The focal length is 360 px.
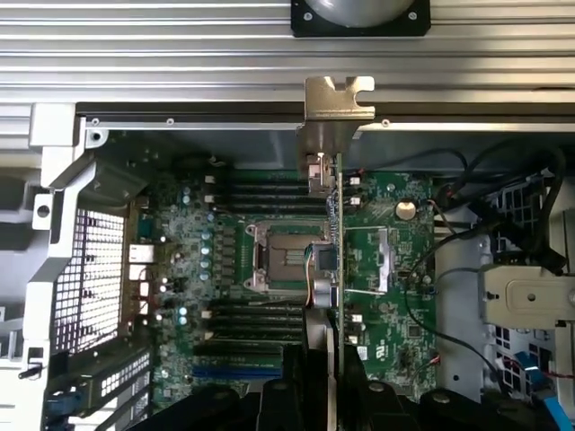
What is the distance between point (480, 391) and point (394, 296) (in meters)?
0.130

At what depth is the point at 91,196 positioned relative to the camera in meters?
0.270

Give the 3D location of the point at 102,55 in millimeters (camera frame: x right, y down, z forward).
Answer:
(-219, -196, 417)

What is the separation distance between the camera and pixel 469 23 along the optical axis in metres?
0.404

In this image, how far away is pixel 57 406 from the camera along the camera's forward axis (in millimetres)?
236

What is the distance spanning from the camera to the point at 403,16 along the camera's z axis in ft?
1.318

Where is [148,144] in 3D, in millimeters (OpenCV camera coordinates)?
(-112, -62, 287)

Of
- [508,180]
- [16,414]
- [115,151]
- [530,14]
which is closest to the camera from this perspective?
[16,414]

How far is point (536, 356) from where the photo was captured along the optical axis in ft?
0.955

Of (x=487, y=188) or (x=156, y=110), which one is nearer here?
(x=156, y=110)

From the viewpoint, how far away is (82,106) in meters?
0.229

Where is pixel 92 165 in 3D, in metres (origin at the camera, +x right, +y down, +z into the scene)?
(-0.134, -0.037, 0.242)

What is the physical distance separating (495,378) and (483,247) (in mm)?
133

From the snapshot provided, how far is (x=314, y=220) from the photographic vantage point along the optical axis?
1.204 ft

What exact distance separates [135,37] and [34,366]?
1.217 ft

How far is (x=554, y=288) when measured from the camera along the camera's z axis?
0.271 metres

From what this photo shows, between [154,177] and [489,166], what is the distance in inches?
13.22

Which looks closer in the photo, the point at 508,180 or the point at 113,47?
the point at 508,180

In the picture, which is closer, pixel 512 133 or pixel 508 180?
pixel 512 133

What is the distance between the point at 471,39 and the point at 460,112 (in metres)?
0.250

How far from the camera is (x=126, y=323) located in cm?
33.9

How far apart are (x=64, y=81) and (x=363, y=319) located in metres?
0.437

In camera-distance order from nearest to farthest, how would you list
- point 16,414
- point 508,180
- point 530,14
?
point 16,414 < point 508,180 < point 530,14
